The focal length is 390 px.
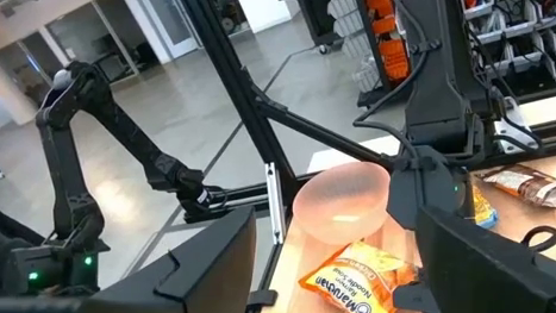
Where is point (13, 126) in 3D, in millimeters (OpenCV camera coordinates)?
(-3837, -433, 5734)

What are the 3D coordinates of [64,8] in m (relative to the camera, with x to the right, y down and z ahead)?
(-2.946, -2.046, 5.422)

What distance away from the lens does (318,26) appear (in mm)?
4258

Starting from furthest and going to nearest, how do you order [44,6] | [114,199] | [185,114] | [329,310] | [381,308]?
1. [44,6]
2. [185,114]
3. [114,199]
4. [329,310]
5. [381,308]

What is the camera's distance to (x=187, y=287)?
62mm

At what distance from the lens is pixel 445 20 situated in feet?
1.275

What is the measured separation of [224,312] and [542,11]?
2.384 metres

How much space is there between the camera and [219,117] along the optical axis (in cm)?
401.6

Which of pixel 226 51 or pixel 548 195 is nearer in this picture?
pixel 548 195

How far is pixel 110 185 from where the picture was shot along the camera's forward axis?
3948mm

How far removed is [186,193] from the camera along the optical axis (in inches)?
34.45

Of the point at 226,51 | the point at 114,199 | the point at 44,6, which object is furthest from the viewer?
the point at 44,6

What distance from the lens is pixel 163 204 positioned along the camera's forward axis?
309.6cm

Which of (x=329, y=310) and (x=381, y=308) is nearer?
(x=381, y=308)

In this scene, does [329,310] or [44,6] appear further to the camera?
[44,6]

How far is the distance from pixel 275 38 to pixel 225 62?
5.175 meters

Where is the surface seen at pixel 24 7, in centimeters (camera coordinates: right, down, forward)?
(-340.4, -200.2, 528.4)

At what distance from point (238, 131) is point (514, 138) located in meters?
3.088

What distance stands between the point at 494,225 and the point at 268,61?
4723 mm

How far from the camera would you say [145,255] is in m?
2.560

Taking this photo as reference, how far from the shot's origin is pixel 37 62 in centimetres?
552.9

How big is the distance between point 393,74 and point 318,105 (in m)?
0.862

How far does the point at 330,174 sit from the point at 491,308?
647 millimetres
